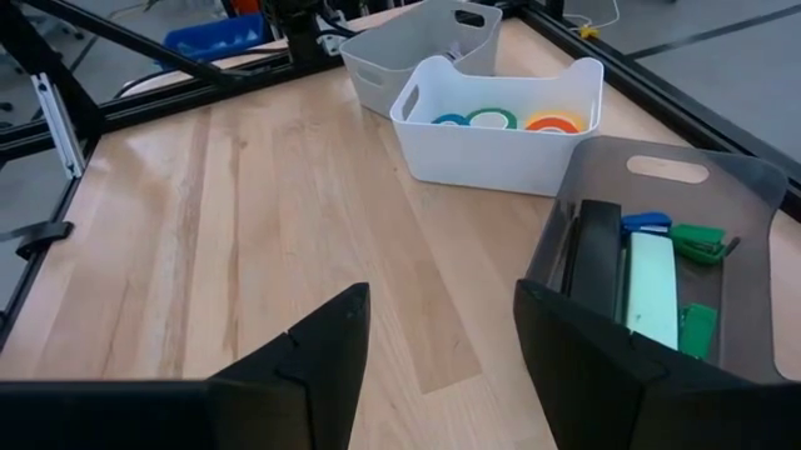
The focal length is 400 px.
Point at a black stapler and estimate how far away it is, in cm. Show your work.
Location: (596, 261)
Opposite edges: (567, 259), (619, 261)
Size in the image = sqrt((619 - 567)^2 + (261 - 259)^2) = 52 px
Physical size: about 3.6 cm
Distance = focal length * physical size / size in the image = 400 * 3.6 / 52 = 27.7 cm
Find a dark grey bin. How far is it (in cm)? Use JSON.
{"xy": [751, 199], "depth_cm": 29.1}
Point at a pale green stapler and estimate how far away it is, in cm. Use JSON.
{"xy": [652, 294], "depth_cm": 26.0}
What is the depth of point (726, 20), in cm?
228.3
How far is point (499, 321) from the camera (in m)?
0.326
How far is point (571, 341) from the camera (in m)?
0.076
